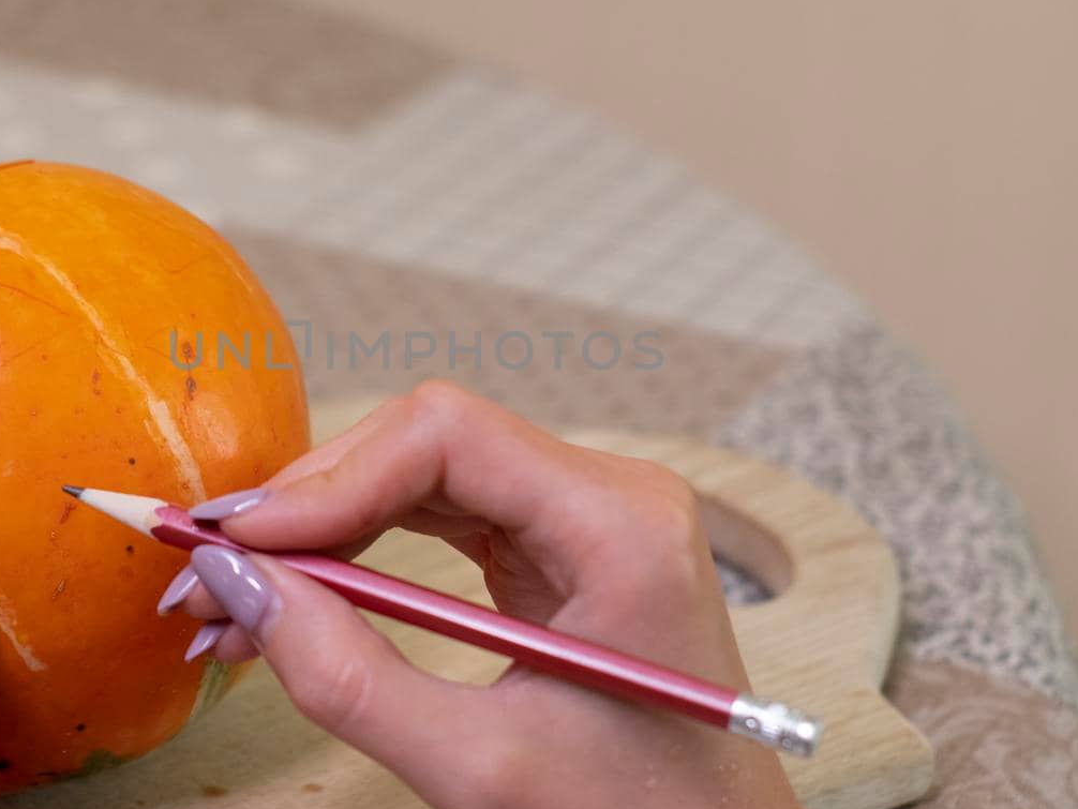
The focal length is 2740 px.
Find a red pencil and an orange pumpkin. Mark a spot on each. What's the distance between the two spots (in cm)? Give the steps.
Red pencil: pixel (492, 630), depth ≈ 55.7 cm
Orange pumpkin: pixel (31, 424), depth ≈ 63.4 cm
Offset across the image ≈ 11.2 cm
Depth offset = 63.4 − 55.7 = 7.7 cm
Distance = √(offset across the image² + depth offset²) = √(11.2² + 7.7²) = 13.6 cm
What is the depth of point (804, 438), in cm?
91.7
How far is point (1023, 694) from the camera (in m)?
0.784
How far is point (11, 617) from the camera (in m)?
0.637
